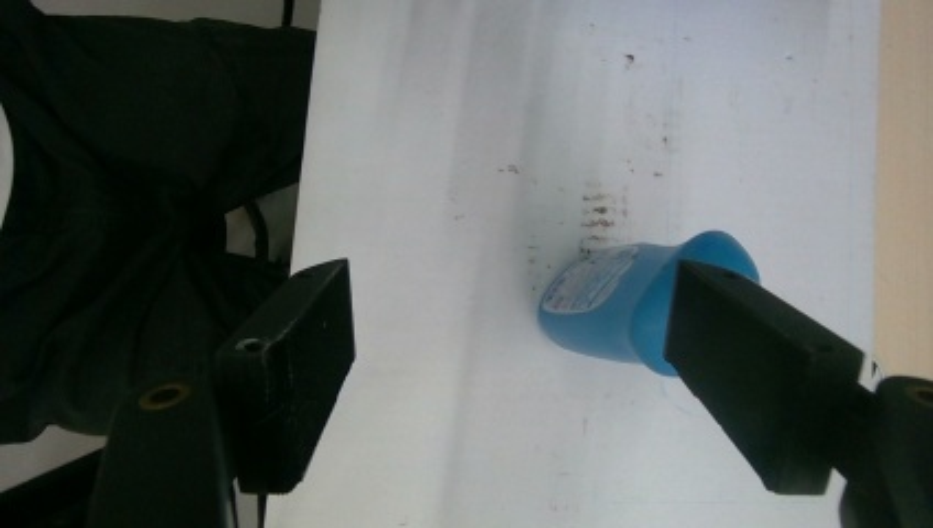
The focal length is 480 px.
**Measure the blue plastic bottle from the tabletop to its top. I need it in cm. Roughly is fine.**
Its top is 16 cm up.

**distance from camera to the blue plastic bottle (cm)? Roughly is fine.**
It's 25 cm away.

